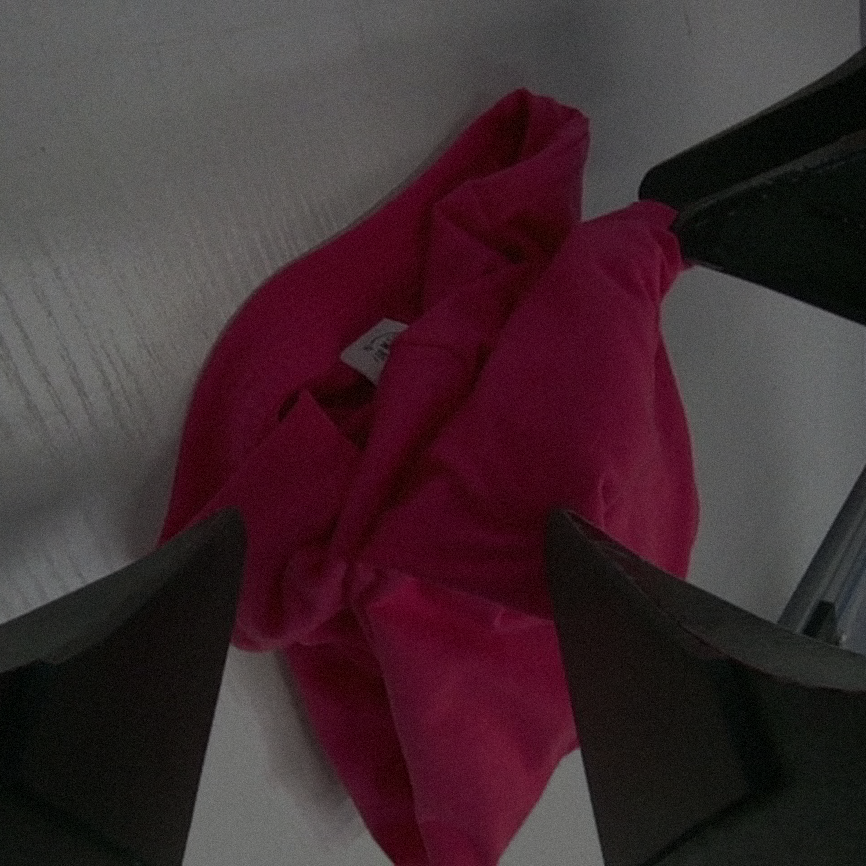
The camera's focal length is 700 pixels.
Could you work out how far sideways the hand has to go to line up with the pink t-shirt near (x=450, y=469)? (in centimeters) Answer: right 1.6 centimetres
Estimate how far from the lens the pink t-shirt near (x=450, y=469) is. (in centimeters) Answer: 16.2 centimetres
